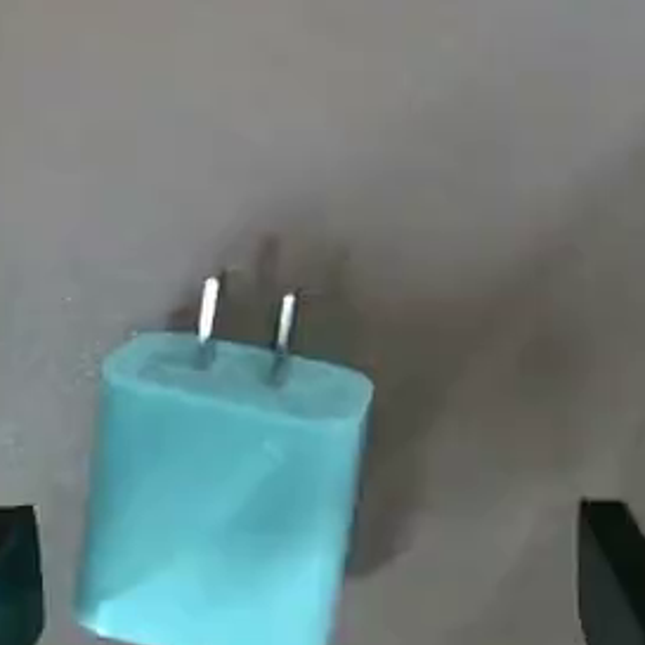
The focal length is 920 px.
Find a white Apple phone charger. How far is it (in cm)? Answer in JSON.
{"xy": [227, 504], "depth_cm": 13.7}
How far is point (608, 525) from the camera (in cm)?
12.8
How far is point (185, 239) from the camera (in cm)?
16.0
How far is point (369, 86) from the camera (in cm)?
15.2
